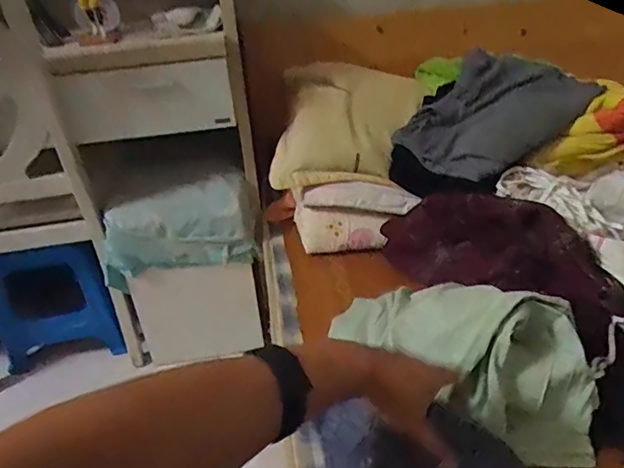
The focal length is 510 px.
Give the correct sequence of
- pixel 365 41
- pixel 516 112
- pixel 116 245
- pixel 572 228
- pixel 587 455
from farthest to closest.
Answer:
pixel 365 41
pixel 116 245
pixel 516 112
pixel 572 228
pixel 587 455

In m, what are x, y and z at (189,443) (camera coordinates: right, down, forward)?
(-0.076, 0.130, 0.320)

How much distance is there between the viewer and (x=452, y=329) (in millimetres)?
672

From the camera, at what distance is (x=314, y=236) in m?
1.076

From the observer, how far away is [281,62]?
1357mm

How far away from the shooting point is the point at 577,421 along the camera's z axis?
658 millimetres

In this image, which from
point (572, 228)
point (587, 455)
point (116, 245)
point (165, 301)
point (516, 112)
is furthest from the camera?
point (165, 301)

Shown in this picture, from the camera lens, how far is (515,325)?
64.6cm

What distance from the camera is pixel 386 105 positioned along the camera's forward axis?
1209mm

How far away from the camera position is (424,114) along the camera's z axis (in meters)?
1.091

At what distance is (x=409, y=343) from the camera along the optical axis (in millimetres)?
688

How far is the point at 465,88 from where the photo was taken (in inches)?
42.54

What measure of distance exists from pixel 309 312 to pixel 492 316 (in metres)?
0.435

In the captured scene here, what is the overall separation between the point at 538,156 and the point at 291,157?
1.556 feet

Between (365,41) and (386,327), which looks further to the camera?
(365,41)

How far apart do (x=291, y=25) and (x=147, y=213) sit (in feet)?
2.113

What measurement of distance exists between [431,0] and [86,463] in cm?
142.2

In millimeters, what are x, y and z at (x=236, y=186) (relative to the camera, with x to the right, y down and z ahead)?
(-165, -105, 1133)

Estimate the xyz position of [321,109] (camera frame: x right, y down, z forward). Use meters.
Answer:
(0.020, -0.259, 1.073)

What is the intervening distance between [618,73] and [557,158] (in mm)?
937

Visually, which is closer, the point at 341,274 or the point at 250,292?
the point at 341,274

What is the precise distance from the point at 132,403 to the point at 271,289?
2.402 feet

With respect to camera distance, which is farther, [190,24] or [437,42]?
[437,42]
